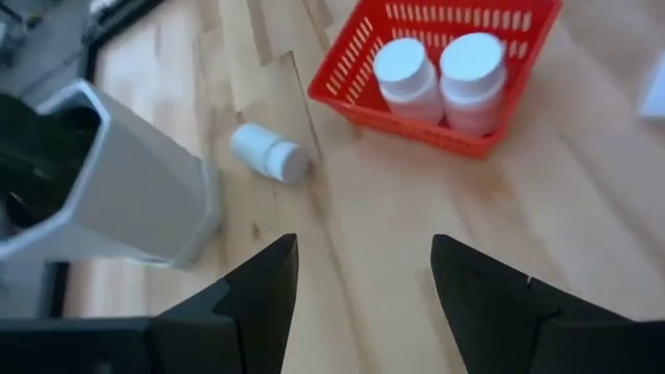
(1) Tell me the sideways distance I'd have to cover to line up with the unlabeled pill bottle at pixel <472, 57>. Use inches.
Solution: For the unlabeled pill bottle at pixel <472, 57>: 2.9 in to the right.
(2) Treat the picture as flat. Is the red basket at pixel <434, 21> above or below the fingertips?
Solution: The red basket at pixel <434, 21> appears above the fingertips in the picture.
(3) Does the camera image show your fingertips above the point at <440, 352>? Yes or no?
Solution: Yes.
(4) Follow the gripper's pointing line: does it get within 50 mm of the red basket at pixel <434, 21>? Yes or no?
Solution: no
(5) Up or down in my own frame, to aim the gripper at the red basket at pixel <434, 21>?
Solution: In the end effector's frame, pointing straight at the red basket at pixel <434, 21> requires the gripper to move up.
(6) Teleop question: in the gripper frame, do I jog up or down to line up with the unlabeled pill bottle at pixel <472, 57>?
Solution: In the end effector's frame, the vertical direction toward the unlabeled pill bottle at pixel <472, 57> is up.
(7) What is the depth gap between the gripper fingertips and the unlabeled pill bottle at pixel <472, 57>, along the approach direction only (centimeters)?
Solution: Close to 12.3 cm.
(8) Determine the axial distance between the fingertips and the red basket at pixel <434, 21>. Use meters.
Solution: About 0.210 m.
